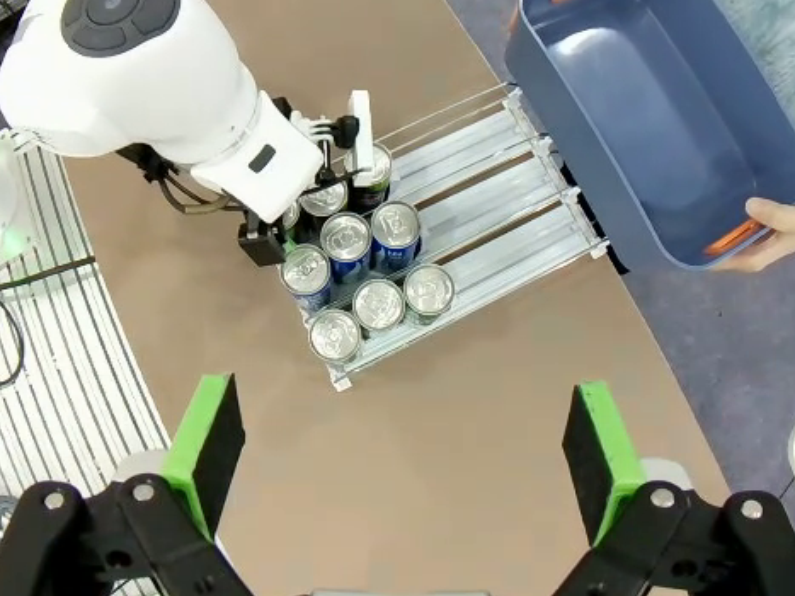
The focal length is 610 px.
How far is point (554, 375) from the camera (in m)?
0.72
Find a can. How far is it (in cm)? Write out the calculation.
Location: (305, 271)
Edge pixels: (290, 290), (329, 263)
Size in pixels = √((329 - 290)² + (290 - 263)²) = 47 px
Actual size ≈ 4.7 cm
Depth = focal length · actual size / size in pixels = 610 · 4.7 / 47 = 61.0 cm
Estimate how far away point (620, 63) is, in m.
0.65
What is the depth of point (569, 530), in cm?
66.7
